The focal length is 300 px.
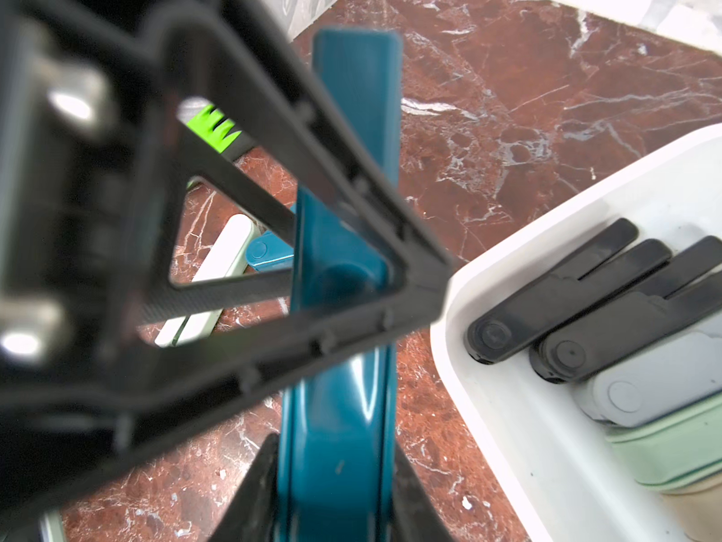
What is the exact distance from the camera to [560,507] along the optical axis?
0.211 metres

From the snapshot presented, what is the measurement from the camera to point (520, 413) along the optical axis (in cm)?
23.1

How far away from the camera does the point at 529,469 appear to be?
0.219 m

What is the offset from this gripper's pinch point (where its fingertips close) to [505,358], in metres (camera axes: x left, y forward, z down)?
(-0.108, 0.127, 0.005)

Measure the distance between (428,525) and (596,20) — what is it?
46.8cm

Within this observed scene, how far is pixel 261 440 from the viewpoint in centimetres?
24.8

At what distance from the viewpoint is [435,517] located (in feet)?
0.212

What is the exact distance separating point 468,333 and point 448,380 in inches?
2.42

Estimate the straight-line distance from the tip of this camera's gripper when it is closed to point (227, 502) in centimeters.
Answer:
21.2

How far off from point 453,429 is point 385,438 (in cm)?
19.0

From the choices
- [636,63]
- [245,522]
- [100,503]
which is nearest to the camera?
[245,522]

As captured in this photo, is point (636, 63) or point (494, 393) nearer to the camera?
point (494, 393)

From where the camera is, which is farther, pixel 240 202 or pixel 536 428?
pixel 536 428

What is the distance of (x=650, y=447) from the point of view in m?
0.191

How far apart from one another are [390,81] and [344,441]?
7.9cm

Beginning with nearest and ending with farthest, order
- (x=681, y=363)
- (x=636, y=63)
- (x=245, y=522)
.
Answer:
(x=245, y=522)
(x=681, y=363)
(x=636, y=63)

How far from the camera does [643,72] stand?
318mm

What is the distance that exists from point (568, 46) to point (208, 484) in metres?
0.524

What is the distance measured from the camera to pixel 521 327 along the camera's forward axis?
0.223 meters

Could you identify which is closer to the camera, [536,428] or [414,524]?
[414,524]

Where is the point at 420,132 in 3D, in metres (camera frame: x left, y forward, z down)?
(-0.061, 0.334, -0.138)

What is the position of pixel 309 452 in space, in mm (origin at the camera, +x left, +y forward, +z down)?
(12, 68, 39)

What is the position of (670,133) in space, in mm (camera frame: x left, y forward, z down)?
(-261, 293, -109)

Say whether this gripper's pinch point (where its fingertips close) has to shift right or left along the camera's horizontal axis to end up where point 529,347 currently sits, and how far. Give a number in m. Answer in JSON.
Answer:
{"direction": "right", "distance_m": 0.130}

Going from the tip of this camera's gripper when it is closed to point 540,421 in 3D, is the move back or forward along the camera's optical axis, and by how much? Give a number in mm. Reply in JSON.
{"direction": "forward", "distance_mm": 134}

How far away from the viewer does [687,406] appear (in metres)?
0.201

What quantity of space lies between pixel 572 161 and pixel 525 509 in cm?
26.7
